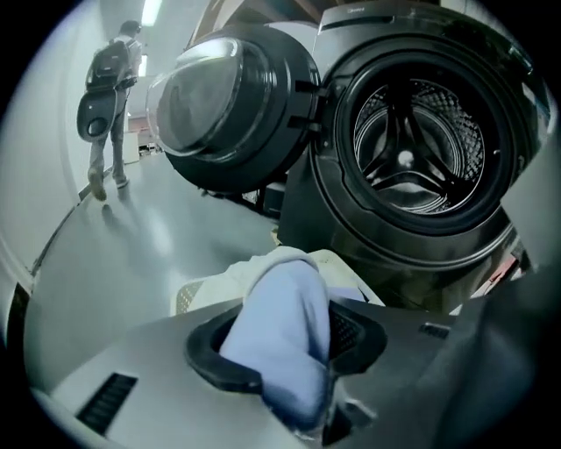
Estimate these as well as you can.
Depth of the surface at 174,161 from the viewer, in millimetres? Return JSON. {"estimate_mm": 320}
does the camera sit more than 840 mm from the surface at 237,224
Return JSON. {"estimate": false}
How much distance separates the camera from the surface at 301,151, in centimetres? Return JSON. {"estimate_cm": 28}
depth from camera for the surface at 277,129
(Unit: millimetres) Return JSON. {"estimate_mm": 241}
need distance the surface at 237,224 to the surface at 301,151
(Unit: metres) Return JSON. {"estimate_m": 0.46}
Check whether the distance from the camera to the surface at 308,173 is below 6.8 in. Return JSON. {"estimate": false}
